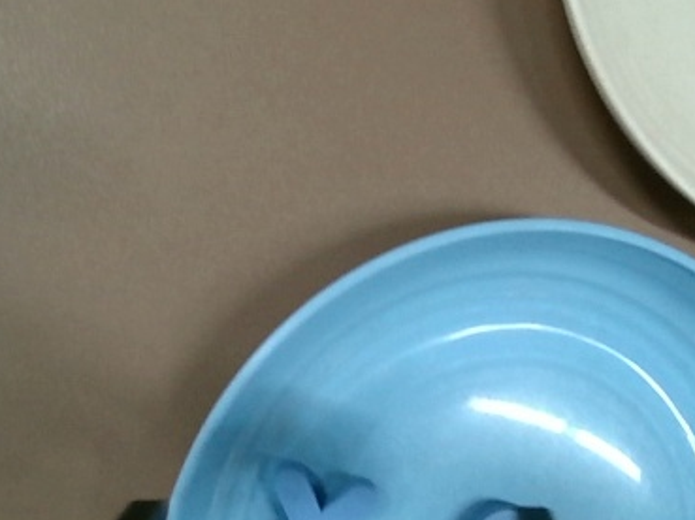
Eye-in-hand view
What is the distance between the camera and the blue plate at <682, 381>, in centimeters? Roughly 21.1 centimeters from the viewpoint.
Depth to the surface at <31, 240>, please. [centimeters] The depth is 19.6 centimeters.
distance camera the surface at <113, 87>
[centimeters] 19.8 centimeters or so.
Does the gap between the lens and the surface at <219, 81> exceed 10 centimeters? yes
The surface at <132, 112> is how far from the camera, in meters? Estimated at 0.199 meters.
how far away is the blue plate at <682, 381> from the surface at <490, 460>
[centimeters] ~6.3 centimeters
